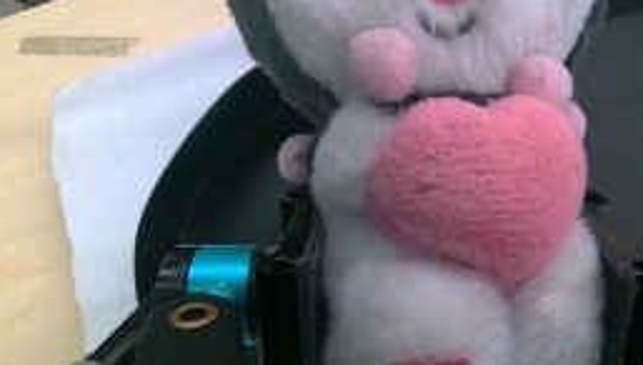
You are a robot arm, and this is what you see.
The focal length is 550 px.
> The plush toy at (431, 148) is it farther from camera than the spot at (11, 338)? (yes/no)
No.
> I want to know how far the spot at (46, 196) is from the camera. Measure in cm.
27.0
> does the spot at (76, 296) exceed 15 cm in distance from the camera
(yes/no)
Yes.
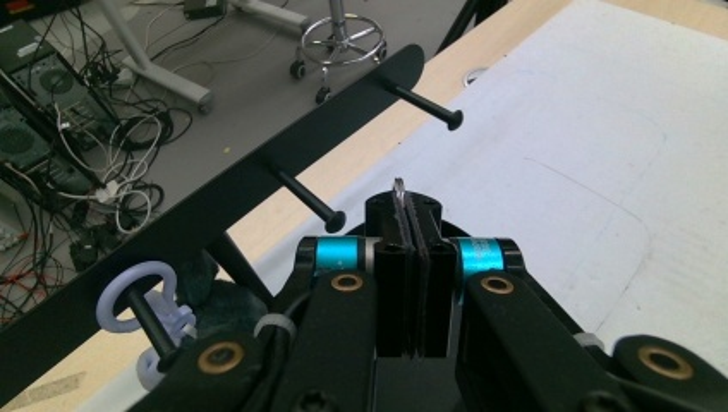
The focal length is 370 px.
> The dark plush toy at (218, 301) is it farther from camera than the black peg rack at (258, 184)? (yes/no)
Yes.
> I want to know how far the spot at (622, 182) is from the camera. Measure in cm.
35.3
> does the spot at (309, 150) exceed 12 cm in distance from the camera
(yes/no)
Yes.
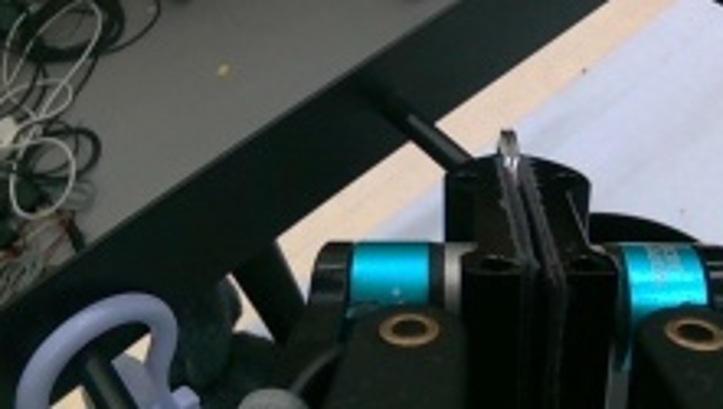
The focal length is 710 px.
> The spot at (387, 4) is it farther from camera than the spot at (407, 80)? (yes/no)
Yes.
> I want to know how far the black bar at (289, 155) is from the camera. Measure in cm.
12.4
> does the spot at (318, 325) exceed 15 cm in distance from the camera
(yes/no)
No.
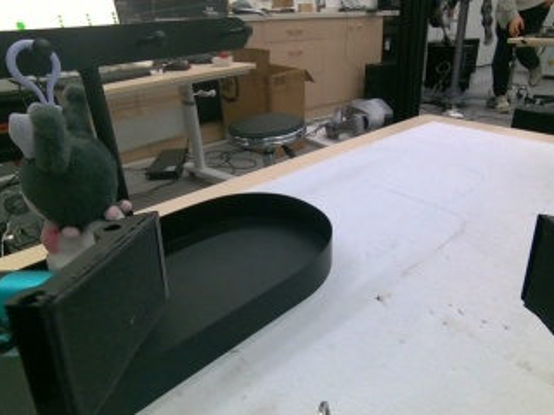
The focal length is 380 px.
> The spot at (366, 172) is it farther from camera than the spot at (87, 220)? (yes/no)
Yes.
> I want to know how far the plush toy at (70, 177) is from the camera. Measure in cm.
25.0
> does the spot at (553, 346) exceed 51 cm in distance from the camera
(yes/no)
No.
